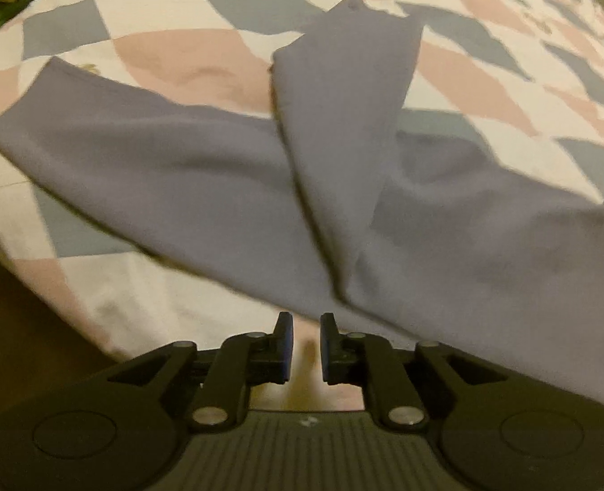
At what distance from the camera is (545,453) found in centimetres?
4.0

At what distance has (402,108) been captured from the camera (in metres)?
0.242

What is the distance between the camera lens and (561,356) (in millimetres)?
184

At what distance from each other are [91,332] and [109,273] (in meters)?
0.041

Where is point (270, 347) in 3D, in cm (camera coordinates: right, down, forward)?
(-1.0, 3.3, 10.6)

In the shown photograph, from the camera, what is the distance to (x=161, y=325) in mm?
185

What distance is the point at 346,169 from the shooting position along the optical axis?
20.9 centimetres

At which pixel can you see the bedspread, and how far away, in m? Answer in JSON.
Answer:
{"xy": [171, 51], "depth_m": 0.252}

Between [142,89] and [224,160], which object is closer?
[224,160]

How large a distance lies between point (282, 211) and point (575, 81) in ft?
1.551

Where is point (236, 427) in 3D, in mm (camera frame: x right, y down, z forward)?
(-13, 37, 60)

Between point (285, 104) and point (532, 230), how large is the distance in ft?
0.667

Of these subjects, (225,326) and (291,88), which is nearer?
(225,326)

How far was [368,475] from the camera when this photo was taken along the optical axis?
0.046 meters

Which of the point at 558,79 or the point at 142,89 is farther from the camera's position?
the point at 558,79

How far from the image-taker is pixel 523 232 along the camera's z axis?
205 millimetres

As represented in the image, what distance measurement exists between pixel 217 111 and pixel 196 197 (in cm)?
6.4

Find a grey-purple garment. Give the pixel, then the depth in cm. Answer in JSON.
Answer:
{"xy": [225, 186], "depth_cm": 20.0}

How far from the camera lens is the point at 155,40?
0.833 ft
